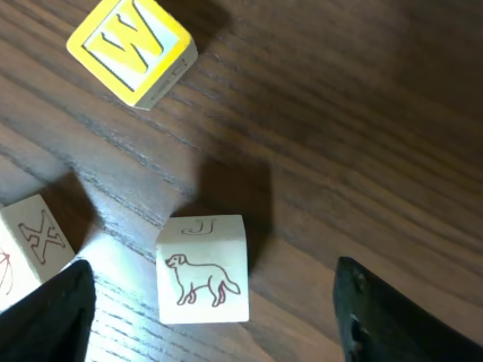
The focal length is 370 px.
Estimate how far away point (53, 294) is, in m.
0.07
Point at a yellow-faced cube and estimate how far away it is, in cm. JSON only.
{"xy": [131, 44], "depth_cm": 11.5}
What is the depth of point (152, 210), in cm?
15.0
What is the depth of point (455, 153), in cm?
14.3
